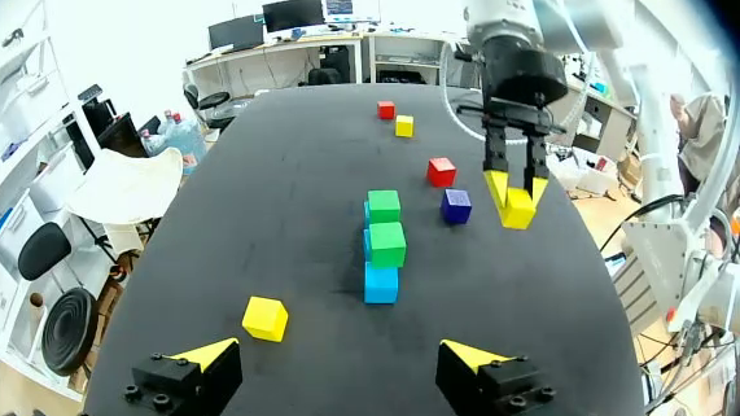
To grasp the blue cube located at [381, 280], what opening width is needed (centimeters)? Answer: 3.0
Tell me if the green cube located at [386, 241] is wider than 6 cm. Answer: no
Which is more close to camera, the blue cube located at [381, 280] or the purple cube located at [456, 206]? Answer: blue cube
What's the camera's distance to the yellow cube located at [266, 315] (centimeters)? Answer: 23.2
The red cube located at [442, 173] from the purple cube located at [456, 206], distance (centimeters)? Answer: 7.4
